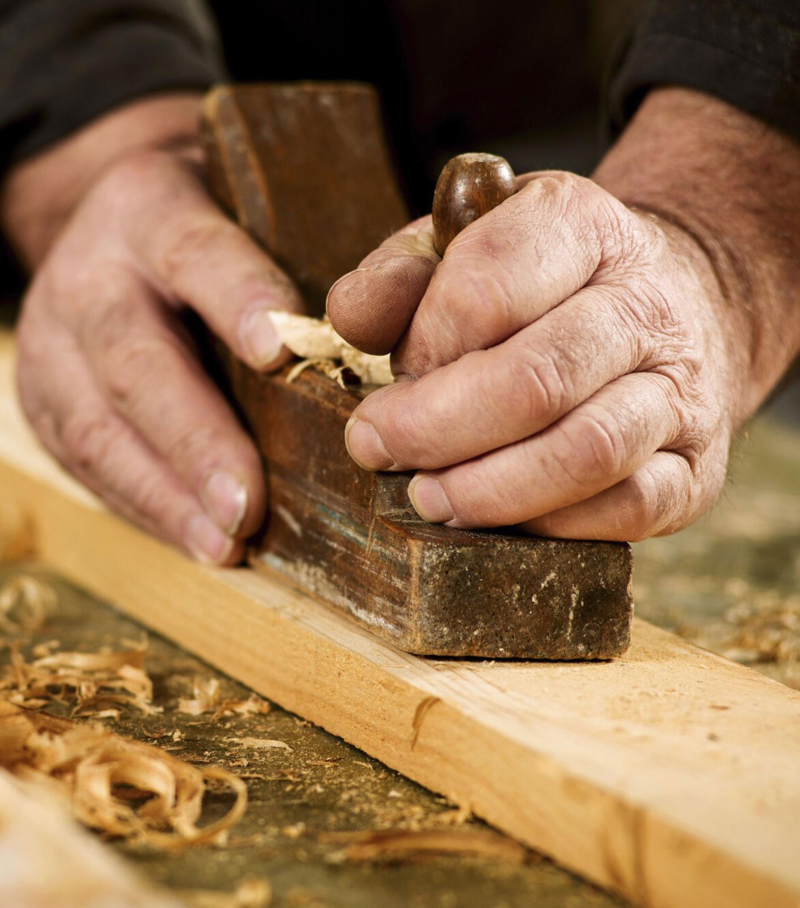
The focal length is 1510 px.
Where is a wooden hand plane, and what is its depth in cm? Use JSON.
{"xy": [302, 419], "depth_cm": 51.7}
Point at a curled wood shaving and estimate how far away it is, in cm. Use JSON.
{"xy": [424, 845], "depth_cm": 40.9}
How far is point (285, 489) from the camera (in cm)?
53.5
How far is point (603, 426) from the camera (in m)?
0.438
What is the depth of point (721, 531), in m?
0.765
